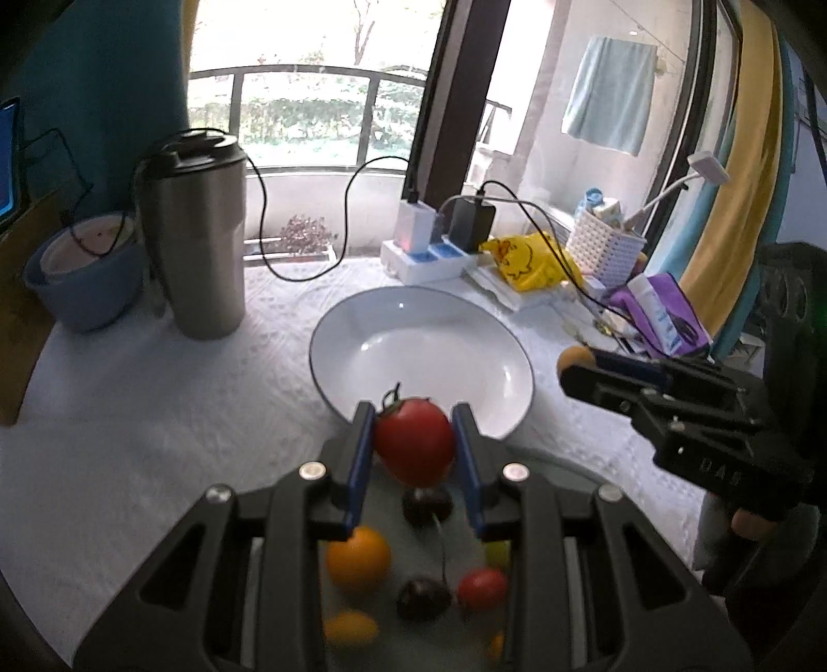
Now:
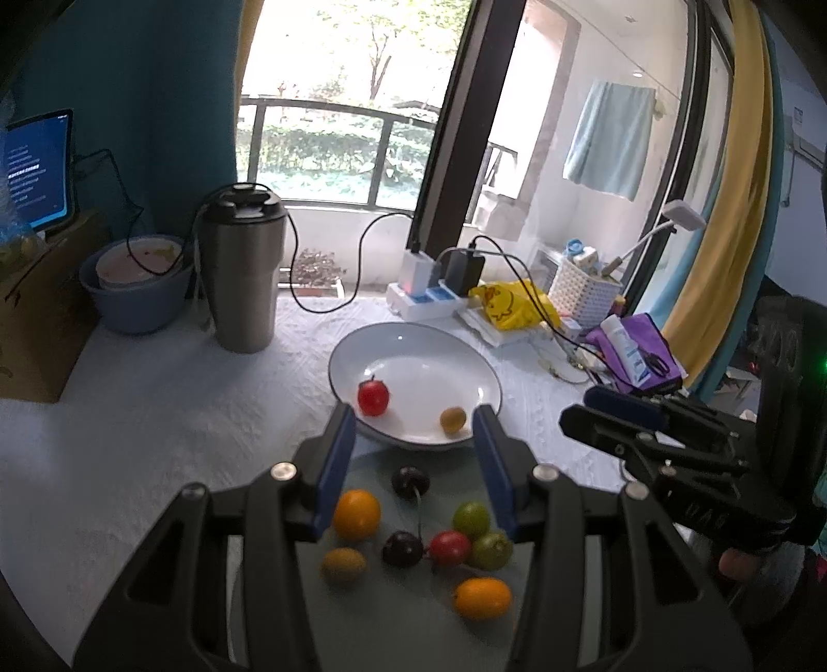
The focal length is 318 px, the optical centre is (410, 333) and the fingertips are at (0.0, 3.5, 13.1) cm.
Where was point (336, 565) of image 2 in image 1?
[341, 639]
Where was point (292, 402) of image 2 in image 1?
[267, 400]
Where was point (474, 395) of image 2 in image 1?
[498, 374]
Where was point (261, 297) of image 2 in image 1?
[221, 265]
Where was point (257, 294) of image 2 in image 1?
[216, 262]
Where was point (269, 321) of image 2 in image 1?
[236, 296]
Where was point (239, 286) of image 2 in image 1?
[192, 255]
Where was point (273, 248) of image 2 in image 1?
[231, 202]
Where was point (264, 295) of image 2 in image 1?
[226, 263]
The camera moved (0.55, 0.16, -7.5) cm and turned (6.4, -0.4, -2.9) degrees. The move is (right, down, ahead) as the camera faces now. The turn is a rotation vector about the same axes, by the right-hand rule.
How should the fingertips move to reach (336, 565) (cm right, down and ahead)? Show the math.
Match in image 1: (341, 639)
Lens distortion: too large to triangulate
Depth by eye: about 15.0 cm
Right of the camera: about -4.5 cm
Down from the camera: about 13.9 cm
From the fingertips = (right, down, depth) - fingertips = (-4.5, 13.9, 15.0) - (0.0, 3.5, 13.1) = (-4.5, 10.4, 1.9) cm
Between the fingers? no
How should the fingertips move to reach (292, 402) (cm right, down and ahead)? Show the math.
Match in image 1: (267, 400)
Lens distortion: too large to triangulate
Depth by eye: about 28.1 cm
Right of the camera: about -11.2 cm
Down from the camera: about 6.5 cm
From the fingertips = (right, down, depth) - fingertips = (-11.2, 6.5, 28.1) - (0.0, 3.5, 13.1) = (-11.2, 3.0, 15.0) cm
Between the fingers? no
